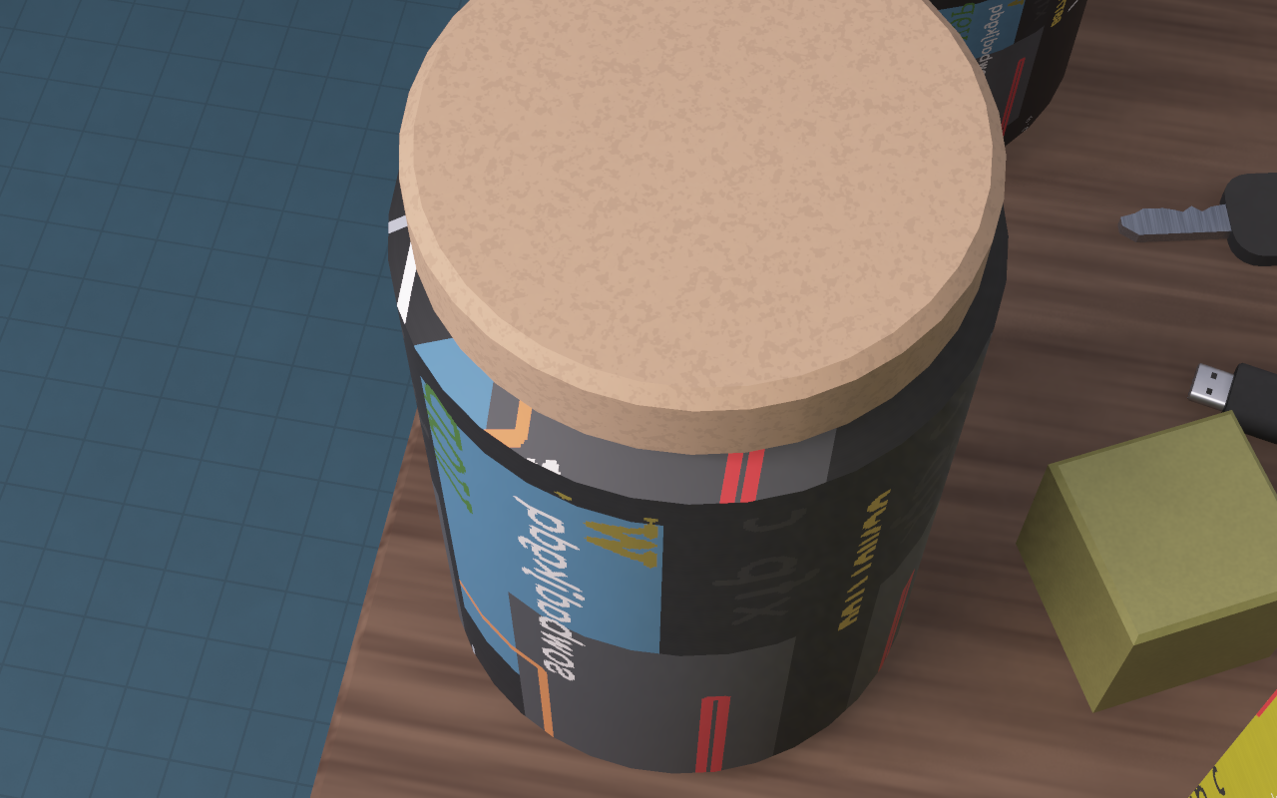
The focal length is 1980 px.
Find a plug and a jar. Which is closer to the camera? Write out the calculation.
Plug: at (1240, 396), depth: about 37.0 cm
Jar: at (693, 348), depth: about 23.0 cm
Depths: 23.0 < 37.0
Answer: jar
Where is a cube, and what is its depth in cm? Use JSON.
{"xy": [1157, 559], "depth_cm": 32.4}
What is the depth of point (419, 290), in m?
0.254
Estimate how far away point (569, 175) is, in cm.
24.2
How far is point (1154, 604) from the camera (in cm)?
32.0
